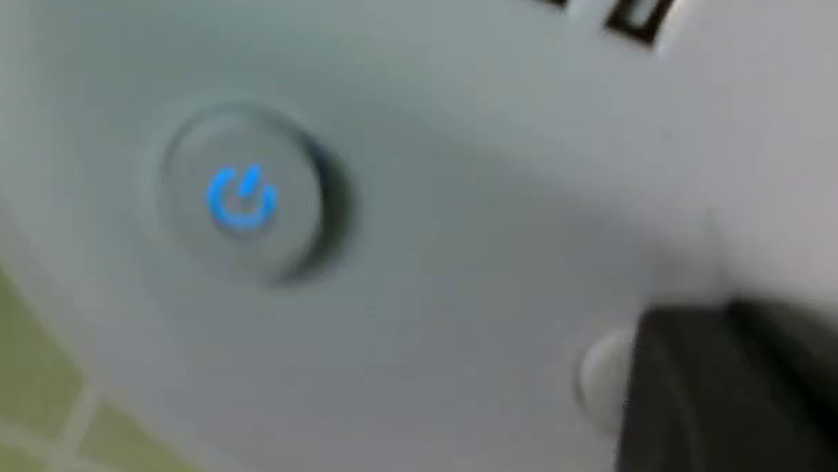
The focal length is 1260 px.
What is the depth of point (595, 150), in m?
0.116
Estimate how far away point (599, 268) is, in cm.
11.9
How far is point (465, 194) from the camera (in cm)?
11.8
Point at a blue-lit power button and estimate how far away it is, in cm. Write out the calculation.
Location: (239, 168)
Edges: (242, 108), (242, 278)
Apparent size = 278 − 108 = 170 px
True size ≈ 1.7 cm
Depth = focal length × true size ÷ apparent size = 1260 × 1.7 ÷ 170 = 12.6 cm
